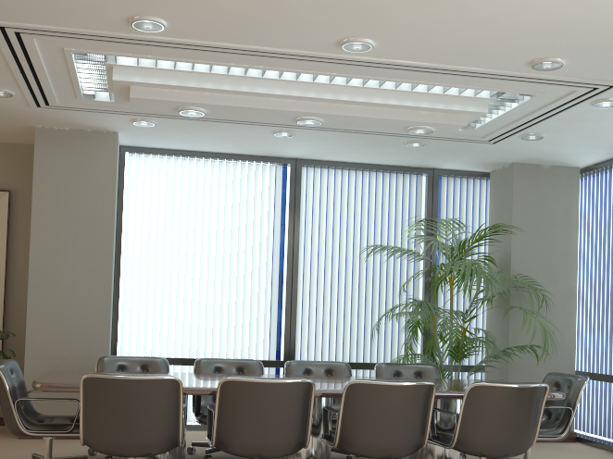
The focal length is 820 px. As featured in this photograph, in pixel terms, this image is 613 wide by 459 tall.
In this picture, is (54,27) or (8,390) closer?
(54,27)

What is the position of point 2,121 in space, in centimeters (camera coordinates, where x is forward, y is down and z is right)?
(789, -103, -292)

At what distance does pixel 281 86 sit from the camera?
629 centimetres

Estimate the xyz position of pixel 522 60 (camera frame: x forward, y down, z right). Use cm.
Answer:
(564, -113, 146)

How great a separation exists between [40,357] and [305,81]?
3805 millimetres

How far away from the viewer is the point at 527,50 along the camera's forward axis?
543 centimetres

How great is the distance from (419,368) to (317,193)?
251 centimetres

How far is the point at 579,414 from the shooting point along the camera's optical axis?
30.1 feet

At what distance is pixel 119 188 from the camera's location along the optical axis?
8780mm

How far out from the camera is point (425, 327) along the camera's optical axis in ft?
30.1

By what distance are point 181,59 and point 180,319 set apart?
3781 mm

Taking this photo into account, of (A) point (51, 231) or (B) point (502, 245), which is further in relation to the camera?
(B) point (502, 245)

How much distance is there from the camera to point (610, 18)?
4857mm

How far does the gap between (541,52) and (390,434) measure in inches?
107

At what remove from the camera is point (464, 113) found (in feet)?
21.8

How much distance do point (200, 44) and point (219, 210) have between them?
3758 millimetres

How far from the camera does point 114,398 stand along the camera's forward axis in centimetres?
508

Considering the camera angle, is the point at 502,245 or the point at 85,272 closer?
the point at 85,272

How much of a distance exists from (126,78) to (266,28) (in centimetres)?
139

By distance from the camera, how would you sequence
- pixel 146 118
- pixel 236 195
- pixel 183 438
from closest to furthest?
pixel 183 438 < pixel 146 118 < pixel 236 195

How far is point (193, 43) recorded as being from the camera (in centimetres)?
545

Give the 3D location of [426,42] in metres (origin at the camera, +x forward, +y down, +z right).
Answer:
(5.34, -1.19, 0.76)

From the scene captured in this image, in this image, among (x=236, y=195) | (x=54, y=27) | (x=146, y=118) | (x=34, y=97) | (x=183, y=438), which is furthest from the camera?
(x=236, y=195)
